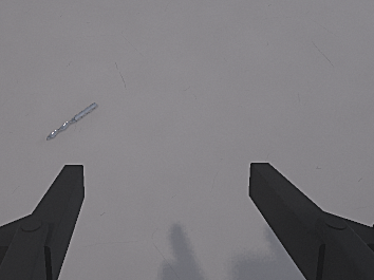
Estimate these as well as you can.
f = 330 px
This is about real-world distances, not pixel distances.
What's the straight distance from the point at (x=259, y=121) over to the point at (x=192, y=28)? Approximately 143 mm.
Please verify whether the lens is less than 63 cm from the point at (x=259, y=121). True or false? true
